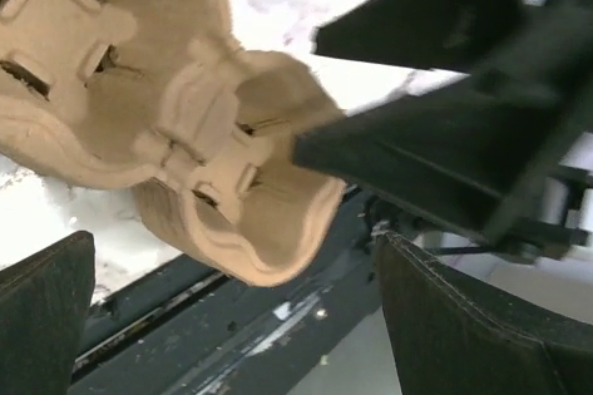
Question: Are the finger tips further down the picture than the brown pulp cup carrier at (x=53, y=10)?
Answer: yes

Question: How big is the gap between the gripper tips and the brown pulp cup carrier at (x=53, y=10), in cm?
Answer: 12.1 cm

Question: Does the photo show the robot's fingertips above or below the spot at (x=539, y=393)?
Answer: above

